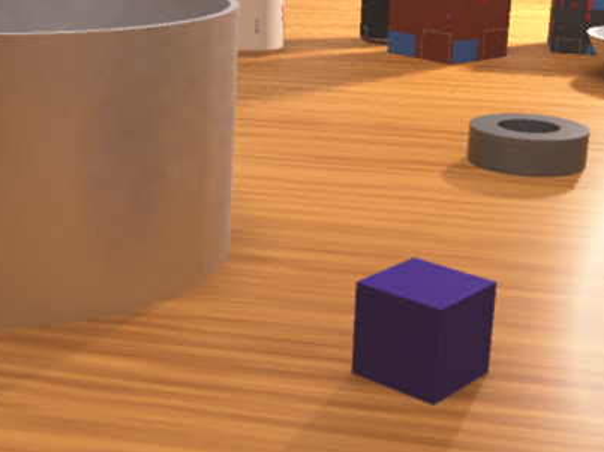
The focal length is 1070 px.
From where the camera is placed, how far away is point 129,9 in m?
0.463

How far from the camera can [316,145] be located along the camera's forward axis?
582mm

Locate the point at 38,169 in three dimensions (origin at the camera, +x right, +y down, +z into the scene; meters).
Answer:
(-0.081, -0.017, 0.327)

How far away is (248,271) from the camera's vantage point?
39.8 centimetres

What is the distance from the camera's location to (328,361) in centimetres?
32.7

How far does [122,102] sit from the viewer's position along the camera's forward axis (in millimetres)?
334

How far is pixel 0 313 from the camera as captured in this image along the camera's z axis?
340mm

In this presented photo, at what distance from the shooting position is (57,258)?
1.113ft

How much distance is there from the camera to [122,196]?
1.128 feet

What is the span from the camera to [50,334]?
1.113ft
